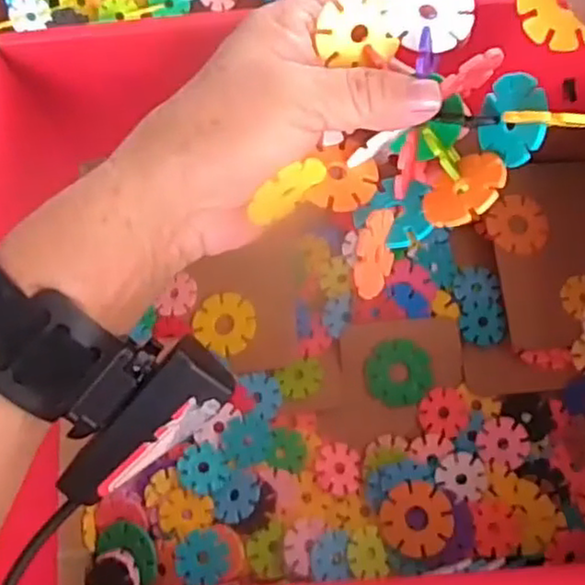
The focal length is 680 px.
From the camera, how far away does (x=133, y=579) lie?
39.4 cm

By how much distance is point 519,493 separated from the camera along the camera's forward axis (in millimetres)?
401

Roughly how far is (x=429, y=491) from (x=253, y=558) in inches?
4.34

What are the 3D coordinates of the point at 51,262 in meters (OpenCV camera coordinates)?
(-0.077, -0.010, 0.228)

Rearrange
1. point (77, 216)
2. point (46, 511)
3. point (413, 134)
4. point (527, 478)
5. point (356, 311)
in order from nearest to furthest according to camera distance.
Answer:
point (77, 216) < point (413, 134) < point (46, 511) < point (527, 478) < point (356, 311)

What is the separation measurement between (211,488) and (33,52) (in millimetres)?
258

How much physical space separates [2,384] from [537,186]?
1.187 ft

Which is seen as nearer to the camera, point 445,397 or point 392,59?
point 392,59

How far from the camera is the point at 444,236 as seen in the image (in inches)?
18.54

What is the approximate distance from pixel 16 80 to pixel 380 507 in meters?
0.31

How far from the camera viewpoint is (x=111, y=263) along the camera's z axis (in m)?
0.23

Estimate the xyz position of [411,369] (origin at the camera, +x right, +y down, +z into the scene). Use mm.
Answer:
(79, 50, 441)

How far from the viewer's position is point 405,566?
0.41 m

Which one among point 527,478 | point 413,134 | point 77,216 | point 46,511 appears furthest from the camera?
point 527,478

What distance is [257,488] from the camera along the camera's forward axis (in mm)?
412

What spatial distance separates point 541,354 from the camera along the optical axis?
0.43m

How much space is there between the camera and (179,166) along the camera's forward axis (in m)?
0.23

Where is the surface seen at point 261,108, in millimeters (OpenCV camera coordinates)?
(-9, -60, 221)

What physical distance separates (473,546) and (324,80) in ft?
0.98

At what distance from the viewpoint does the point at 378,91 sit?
23.0 centimetres

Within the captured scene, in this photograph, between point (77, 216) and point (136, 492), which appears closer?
point (77, 216)

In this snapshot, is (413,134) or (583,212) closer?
(413,134)

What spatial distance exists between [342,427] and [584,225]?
0.702 ft
